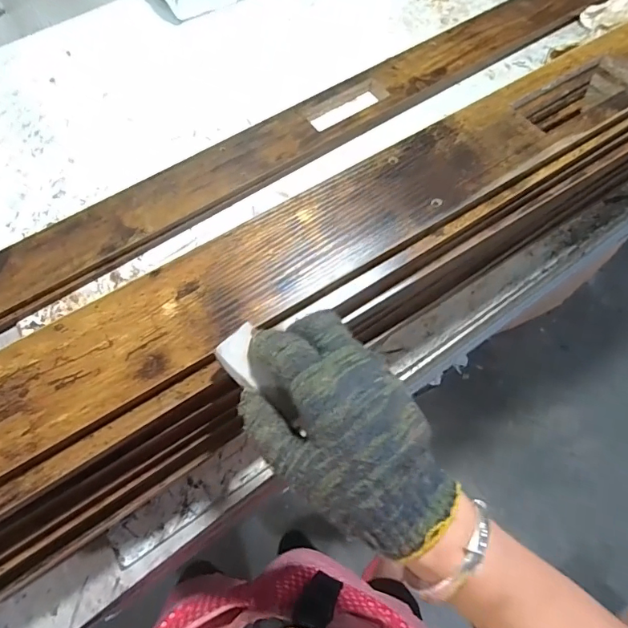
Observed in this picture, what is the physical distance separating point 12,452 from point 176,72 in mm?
646

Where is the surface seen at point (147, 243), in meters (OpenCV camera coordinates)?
(-0.212, -0.089, 0.544)

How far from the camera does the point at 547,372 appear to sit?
146.3 cm

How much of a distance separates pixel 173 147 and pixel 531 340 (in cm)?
128.5

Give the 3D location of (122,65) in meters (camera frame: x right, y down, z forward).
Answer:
(-0.319, -0.413, 0.699)

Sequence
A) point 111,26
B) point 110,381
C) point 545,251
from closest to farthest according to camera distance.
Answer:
point 110,381
point 545,251
point 111,26

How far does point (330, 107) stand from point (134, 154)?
0.30m

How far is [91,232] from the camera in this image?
0.53m

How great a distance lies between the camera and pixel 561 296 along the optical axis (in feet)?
4.87

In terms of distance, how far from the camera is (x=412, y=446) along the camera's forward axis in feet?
0.84

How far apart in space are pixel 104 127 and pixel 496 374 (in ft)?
4.24

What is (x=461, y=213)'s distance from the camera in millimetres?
379

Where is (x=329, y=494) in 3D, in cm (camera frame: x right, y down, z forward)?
(0.7, 9.7, 24.7)

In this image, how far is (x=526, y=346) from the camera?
1495 mm

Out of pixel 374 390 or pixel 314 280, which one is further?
pixel 314 280

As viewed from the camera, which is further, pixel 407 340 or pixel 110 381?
pixel 407 340

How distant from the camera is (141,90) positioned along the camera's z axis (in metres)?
0.68

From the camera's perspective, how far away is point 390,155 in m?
0.40

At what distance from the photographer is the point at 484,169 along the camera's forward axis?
391 millimetres

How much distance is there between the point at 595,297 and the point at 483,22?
3.621 feet

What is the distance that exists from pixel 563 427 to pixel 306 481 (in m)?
1.39

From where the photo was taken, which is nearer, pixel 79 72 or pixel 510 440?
pixel 79 72

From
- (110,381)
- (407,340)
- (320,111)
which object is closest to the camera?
(110,381)
